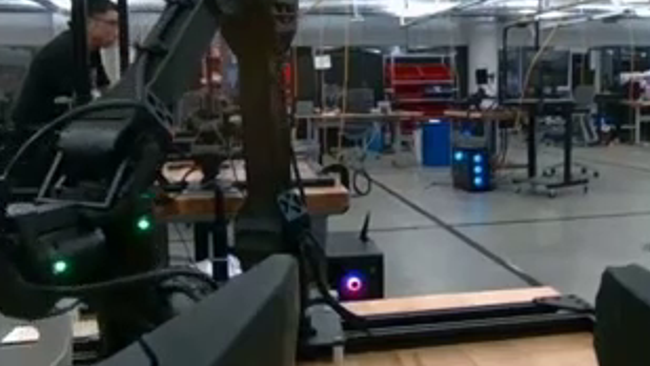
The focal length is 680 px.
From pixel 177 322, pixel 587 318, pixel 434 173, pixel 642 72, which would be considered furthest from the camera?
pixel 434 173

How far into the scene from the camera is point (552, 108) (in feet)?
19.18

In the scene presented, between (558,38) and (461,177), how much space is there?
1.51 m

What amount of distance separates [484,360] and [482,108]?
17.934 ft

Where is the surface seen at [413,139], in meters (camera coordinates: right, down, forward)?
(0.834, -0.406, 6.328)

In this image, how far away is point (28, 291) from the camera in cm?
51.4

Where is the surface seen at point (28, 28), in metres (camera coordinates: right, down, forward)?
(-2.234, -1.178, 5.369)

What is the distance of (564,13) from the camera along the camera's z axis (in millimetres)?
5685

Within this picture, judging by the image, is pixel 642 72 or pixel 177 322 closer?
pixel 177 322

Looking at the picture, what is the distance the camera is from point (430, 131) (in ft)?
20.55

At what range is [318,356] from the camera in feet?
2.53

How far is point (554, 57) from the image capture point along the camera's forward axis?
588.1 cm

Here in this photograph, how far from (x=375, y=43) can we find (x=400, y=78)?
387 millimetres

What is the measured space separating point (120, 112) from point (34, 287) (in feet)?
0.50

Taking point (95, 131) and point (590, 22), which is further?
point (590, 22)

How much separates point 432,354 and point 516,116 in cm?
550.7

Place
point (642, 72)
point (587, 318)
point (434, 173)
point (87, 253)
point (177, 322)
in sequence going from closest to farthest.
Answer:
point (177, 322), point (87, 253), point (587, 318), point (642, 72), point (434, 173)

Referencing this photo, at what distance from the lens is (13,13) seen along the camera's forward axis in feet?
17.50

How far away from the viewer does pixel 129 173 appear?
1.839ft

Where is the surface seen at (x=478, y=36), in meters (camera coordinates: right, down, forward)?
(1.364, -1.295, 5.918)

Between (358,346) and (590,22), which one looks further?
(590,22)

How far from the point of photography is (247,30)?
701 mm

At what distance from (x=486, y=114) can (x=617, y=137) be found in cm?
125.7
